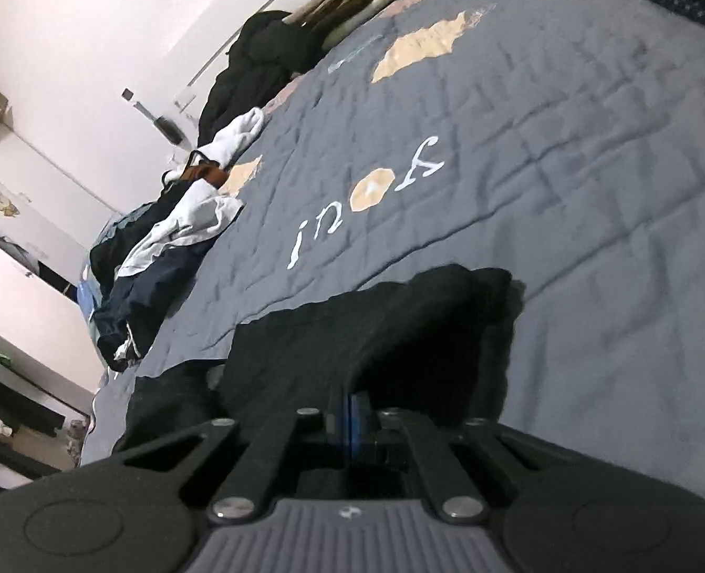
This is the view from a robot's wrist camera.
distance camera the spot at pixel (412, 12)
Round it. Say it as you would aloud.
=> Seventy-nine centimetres
Does the gap between the lens and the spot at pixel (217, 319) exceed 30 centimetres? Answer yes or no.
=> Yes
Of the spot at pixel (157, 157) and the spot at pixel (286, 319), which has the smaller depth?
=> The spot at pixel (286, 319)
Find which of the spot at pixel (495, 105) and the spot at pixel (587, 259) lies farther from the camera.
=> The spot at pixel (495, 105)
What's the spatial distance between the spot at pixel (286, 319) and the spot at pixel (495, 105)? Round it. Say it as you would aloud.
=> Twenty-eight centimetres
What's the camera depth reading for the spot at pixel (190, 99)? Round it. Say it as you would aloud.
=> One hundred sixty-six centimetres
Distance of the spot at pixel (157, 157) relative to the spot at pixel (587, 259)? Round it. Say it as you would aloud.
=> Two hundred twenty-six centimetres
